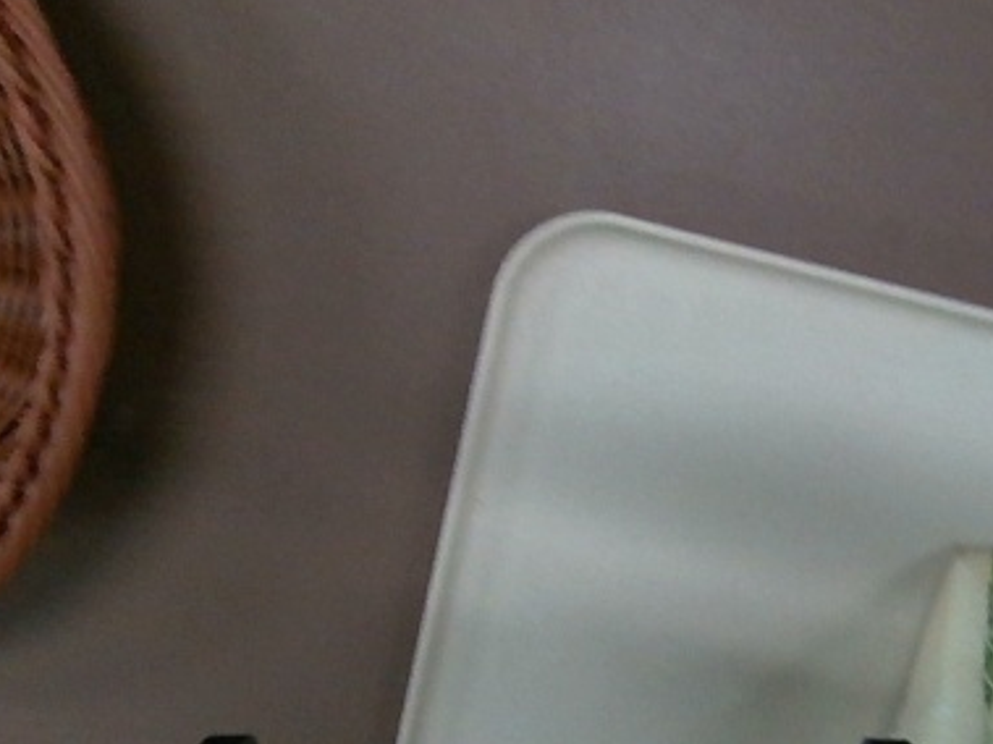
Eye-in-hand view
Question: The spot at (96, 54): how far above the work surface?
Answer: About 0.0cm.

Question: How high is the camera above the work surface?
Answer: About 32.8cm.

